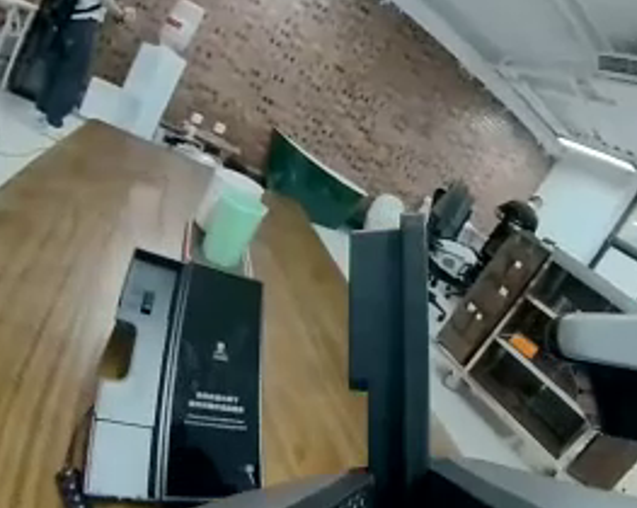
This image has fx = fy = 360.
**Question:** Can you tell how far pixel <245, 102> is from the camera?
Options: 347 cm | 80 cm | 167 cm
**Answer:** 347 cm

**Question:** Can you tell how far pixel <437, 356> is from the camera?
Options: 138 cm | 90 cm | 210 cm
**Answer:** 210 cm

**Question:** Can you tell how far pixel <345, 1> is from the camera?
Options: 68 cm | 148 cm | 704 cm | 323 cm
**Answer:** 323 cm

**Question:** Can you tell how far pixel <381, 37> is from the camera?
Options: 600 cm | 347 cm | 1794 cm | 1037 cm
**Answer:** 347 cm

**Question:** Can you tell how far pixel <354, 429> is from the camera?
Options: 22 cm | 102 cm | 36 cm | 61 cm
**Answer:** 36 cm

